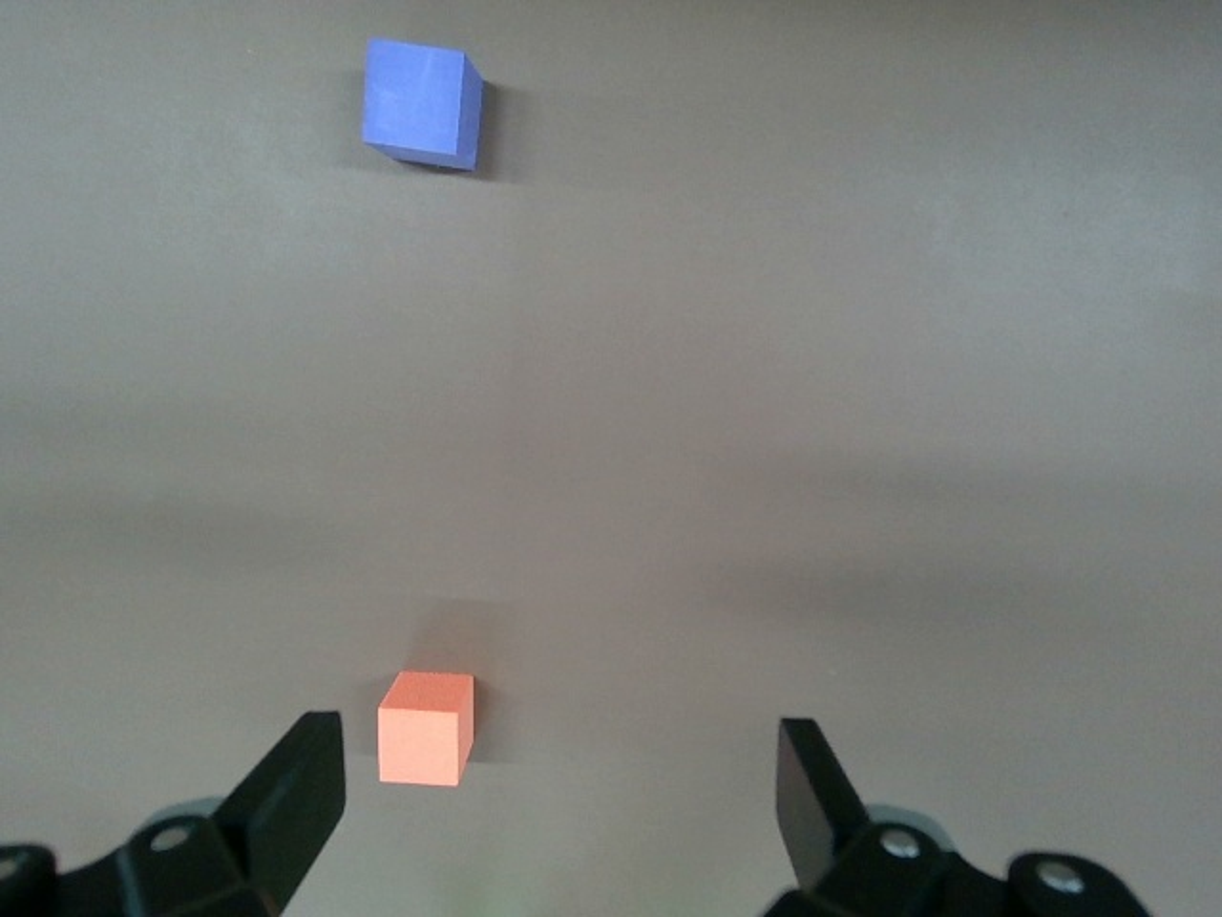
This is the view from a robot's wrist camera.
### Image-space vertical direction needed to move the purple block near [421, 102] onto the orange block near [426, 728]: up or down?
down

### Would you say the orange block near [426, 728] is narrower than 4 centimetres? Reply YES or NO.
NO

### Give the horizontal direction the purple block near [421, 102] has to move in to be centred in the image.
right

